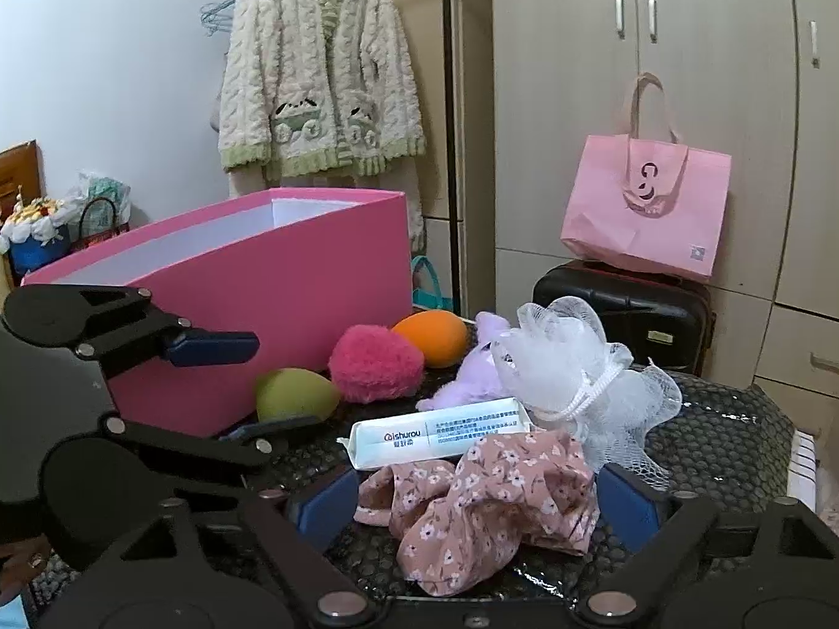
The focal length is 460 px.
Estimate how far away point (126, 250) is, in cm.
31.7
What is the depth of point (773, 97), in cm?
64.9
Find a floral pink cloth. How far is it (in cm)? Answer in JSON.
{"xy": [489, 503], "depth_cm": 14.8}
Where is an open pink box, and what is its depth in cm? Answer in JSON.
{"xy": [268, 288], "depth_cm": 26.3}
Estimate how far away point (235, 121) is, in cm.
81.7
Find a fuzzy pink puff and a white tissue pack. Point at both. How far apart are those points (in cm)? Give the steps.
Fuzzy pink puff: pixel (376, 365), depth ≈ 26.9 cm
White tissue pack: pixel (434, 438), depth ≈ 19.8 cm
Gap across the image ≈ 5.3 cm
Depth gap = 26.9 - 19.8 = 7.1 cm
Total distance = sqrt(gap across the image^2 + depth gap^2) = sqrt(5.3^2 + 7.1^2) = 8.9 cm
